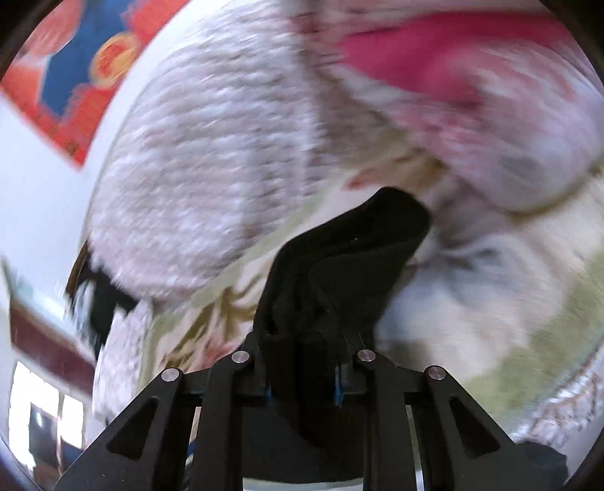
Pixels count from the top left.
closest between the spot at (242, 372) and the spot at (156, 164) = the spot at (242, 372)
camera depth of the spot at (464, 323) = 15.3 cm
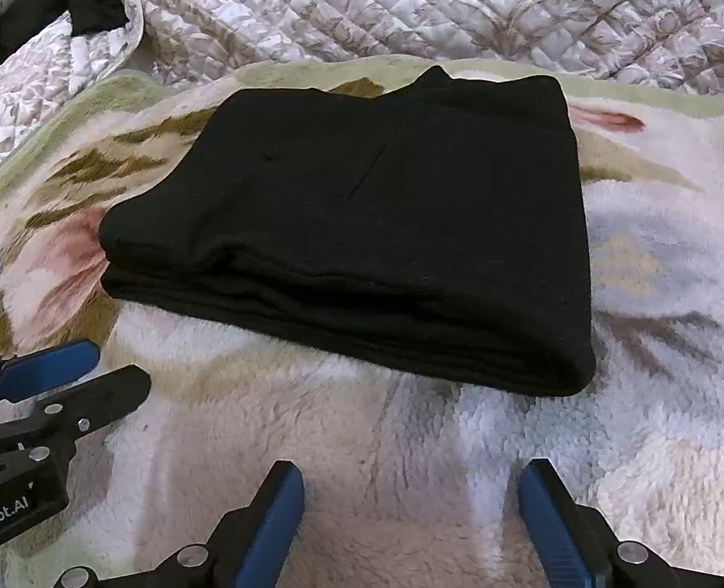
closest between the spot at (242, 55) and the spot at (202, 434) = the spot at (202, 434)
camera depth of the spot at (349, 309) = 14.1 cm
